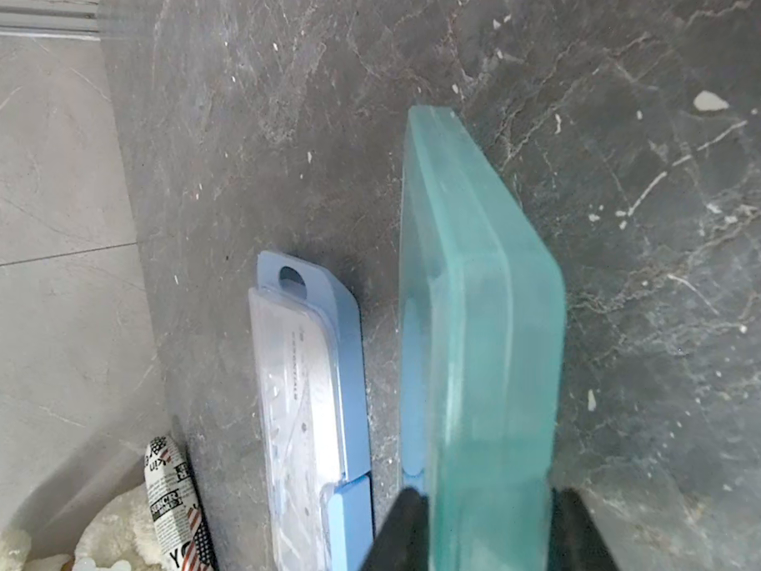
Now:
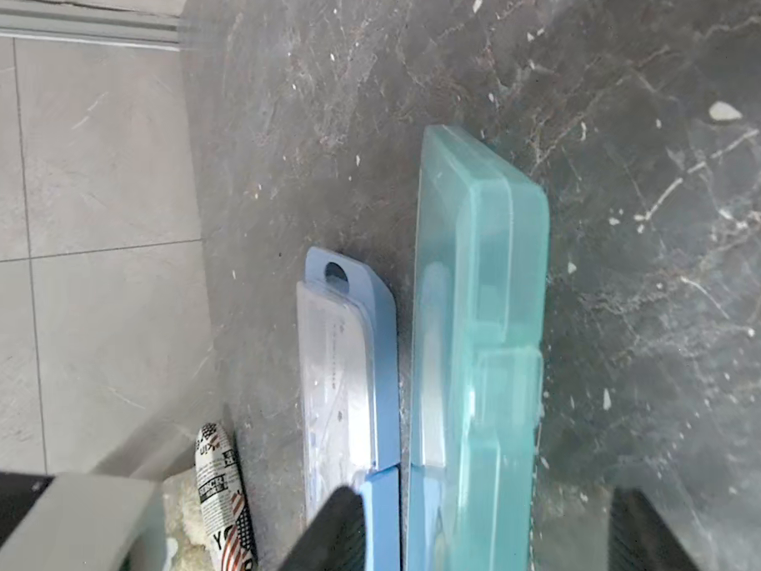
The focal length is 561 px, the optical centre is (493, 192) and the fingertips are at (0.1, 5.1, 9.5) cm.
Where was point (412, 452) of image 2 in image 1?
[386, 459]
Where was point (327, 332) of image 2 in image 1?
[286, 340]
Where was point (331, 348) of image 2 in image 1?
[290, 357]
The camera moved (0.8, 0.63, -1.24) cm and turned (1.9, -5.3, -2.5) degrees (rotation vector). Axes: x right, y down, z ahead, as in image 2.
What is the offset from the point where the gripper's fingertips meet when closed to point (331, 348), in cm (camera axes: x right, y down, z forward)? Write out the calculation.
In image 1: (290, 357)
Lens distortion: small
With the camera's turn undone = (290, 357) rotated by (-1.9, 5.3, 2.5) degrees = (338, 365)
Disparity in y = 365 − 348 = 17 px
Pixels from centre = 365 − 192 = 173 px
Depth = (focal length × move down − pixels from centre × move ahead) ÷ disparity = (561 × 0.63 − 173 × (-1.24)) ÷ 17 = (353.43 − (-214.52)) ÷ 17 = 567.95 ÷ 17 = 33.4 cm
Right of the camera ≈ -9.6 cm
Down from the camera ≈ 8.6 cm
Offset = (right, down, depth) − fingertips = (-9.6, 8.6, 33.4) − (0.1, 5.1, 9.5) = (-9.7, 3.5, 23.9) cm
If I closed now, would that point be between the fingertips? no
